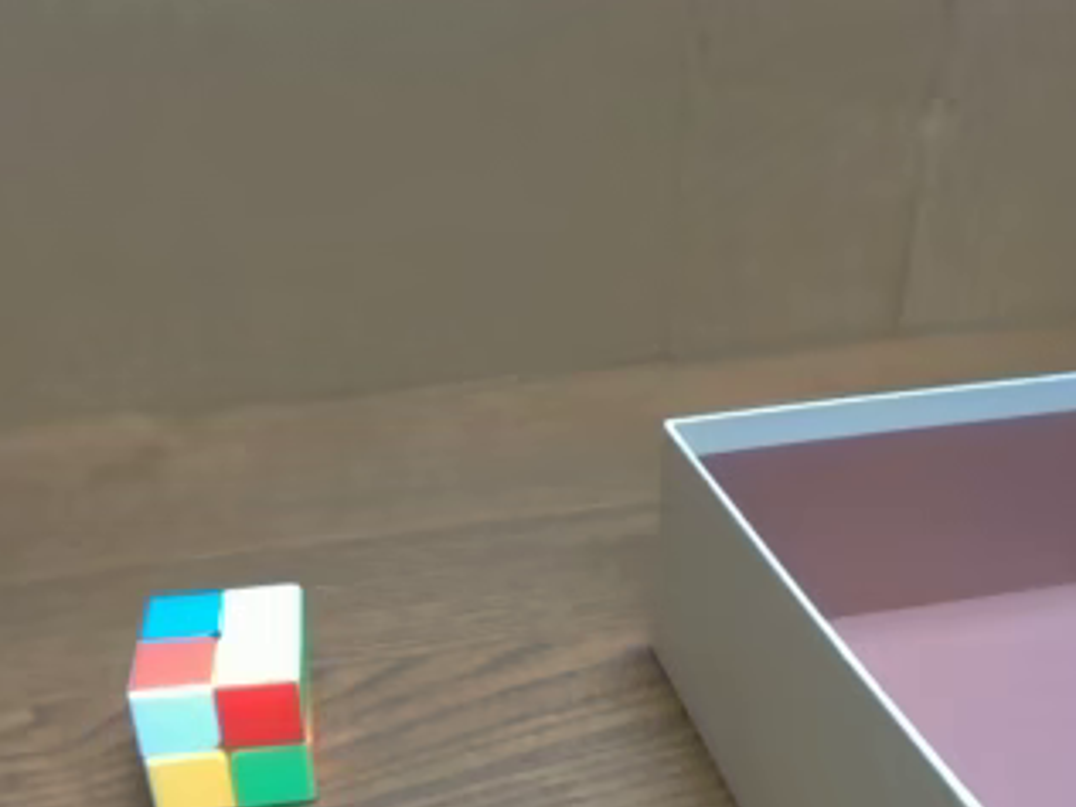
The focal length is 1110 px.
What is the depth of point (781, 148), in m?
0.594
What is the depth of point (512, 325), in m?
0.614
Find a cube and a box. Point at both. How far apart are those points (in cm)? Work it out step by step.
Cube: at (216, 665), depth ≈ 32.2 cm
Box: at (1064, 618), depth ≈ 41.1 cm
Difference across the image ≈ 29.6 cm
Depth difference = 41.1 − 32.2 = 8.9 cm
Total distance = √(difference across the image² + depth difference²) = √(29.6² + 8.9²) = 30.9 cm
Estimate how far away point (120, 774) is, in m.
0.357
